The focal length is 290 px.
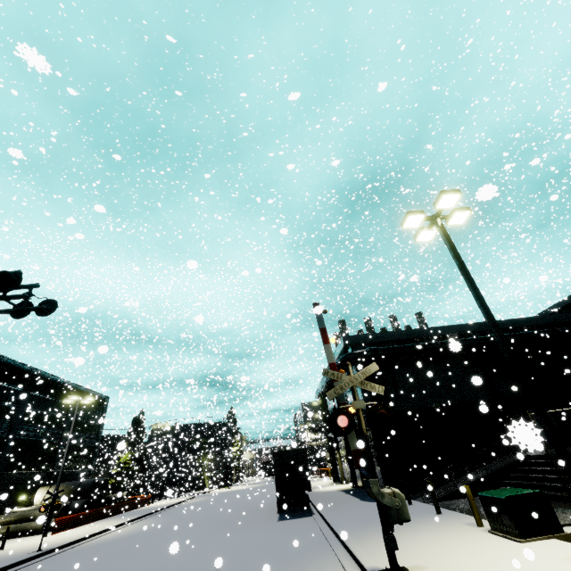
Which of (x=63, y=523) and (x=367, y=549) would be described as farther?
(x=63, y=523)

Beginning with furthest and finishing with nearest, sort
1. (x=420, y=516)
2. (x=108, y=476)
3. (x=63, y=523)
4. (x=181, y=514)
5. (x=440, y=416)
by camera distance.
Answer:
(x=108, y=476) → (x=181, y=514) → (x=63, y=523) → (x=440, y=416) → (x=420, y=516)

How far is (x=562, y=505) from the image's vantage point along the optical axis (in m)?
11.4

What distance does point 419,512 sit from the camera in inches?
517

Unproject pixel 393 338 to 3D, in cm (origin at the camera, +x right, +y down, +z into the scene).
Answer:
(861, 422, 2269)

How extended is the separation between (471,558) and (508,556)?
866 millimetres

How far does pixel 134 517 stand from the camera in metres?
26.5

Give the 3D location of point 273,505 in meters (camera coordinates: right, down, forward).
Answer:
(-1.02, 18.62, 24.17)

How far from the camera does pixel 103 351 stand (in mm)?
3543

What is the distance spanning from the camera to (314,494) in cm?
2522

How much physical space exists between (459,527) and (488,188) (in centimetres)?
1299

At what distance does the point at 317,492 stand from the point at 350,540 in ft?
62.5

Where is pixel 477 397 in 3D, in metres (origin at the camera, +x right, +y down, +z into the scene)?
(14.37, 8.37, 21.34)

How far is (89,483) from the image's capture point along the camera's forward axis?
30938 millimetres

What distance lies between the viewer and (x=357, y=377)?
9.11 metres

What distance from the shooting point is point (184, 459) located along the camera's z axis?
5719 cm

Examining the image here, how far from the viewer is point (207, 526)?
1836cm

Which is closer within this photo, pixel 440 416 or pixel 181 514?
pixel 440 416

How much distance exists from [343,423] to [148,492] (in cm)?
6622

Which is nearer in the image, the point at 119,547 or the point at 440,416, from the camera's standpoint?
the point at 119,547

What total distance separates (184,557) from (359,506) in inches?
390

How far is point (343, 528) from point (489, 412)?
15265 millimetres

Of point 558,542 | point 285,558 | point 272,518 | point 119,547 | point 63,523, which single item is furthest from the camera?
point 63,523
